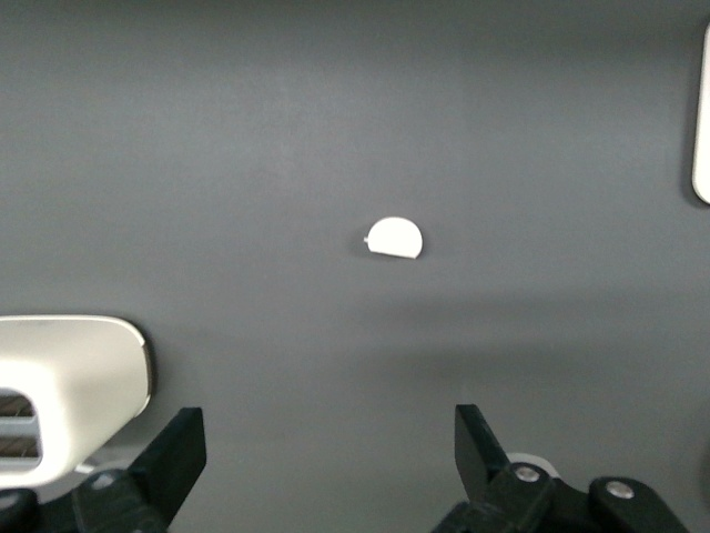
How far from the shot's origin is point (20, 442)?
421 mm

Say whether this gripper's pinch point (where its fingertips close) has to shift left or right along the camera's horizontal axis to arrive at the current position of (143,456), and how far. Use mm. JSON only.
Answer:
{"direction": "left", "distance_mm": 49}

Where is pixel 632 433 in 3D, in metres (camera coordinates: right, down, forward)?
(0.358, 0.212, 0.556)

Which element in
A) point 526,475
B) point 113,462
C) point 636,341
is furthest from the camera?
point 113,462

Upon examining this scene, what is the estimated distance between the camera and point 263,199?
521 millimetres

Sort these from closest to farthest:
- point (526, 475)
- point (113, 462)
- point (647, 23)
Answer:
point (526, 475) → point (647, 23) → point (113, 462)

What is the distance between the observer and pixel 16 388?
0.390m

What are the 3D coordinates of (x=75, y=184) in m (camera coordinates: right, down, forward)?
(-0.347, -0.106, 0.524)

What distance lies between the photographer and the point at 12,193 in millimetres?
527

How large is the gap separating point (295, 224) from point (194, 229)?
125 millimetres

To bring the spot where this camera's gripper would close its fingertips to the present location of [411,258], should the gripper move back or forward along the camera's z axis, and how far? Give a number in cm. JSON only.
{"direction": "forward", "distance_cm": 36.4}

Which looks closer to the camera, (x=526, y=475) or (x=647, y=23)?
(x=526, y=475)

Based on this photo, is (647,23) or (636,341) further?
(636,341)

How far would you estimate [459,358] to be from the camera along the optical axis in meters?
0.546

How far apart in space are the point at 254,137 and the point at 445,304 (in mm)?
308

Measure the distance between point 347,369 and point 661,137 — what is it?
467 millimetres

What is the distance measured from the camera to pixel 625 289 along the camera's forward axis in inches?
20.74

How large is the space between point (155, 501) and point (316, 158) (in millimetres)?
442

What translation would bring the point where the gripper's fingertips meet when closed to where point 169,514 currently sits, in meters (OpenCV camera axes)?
(-0.044, 0.007, -0.043)

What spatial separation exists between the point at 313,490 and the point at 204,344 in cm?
24.6

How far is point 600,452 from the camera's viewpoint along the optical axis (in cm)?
56.1

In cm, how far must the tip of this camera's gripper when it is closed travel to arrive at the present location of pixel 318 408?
41.6

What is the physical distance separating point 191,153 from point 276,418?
13.82 inches

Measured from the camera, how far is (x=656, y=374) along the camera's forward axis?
54.3 cm

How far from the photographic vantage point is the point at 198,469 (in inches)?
5.81

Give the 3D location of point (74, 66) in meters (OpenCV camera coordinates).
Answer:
(-0.334, -0.242, 0.502)

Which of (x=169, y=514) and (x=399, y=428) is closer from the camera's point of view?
(x=169, y=514)
